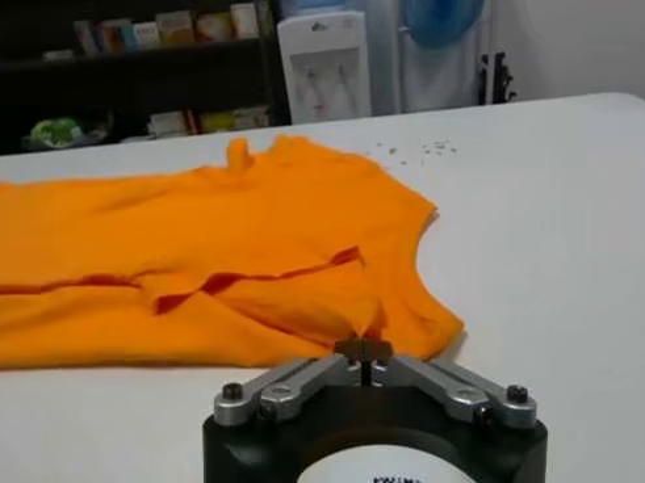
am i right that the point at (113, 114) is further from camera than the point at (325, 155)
yes

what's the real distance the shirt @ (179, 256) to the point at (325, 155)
221 mm

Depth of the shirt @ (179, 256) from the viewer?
355 mm

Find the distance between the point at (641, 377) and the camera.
198 mm

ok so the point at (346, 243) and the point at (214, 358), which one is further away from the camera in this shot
the point at (346, 243)

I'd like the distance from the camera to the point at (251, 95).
1917 mm

